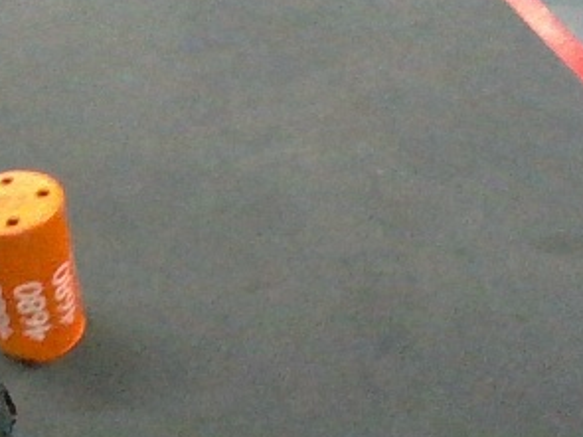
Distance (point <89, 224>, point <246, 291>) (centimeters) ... 11
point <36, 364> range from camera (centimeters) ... 36
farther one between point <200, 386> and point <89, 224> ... point <89, 224>
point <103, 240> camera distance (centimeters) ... 44
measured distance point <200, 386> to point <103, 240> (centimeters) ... 12
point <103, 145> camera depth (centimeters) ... 53
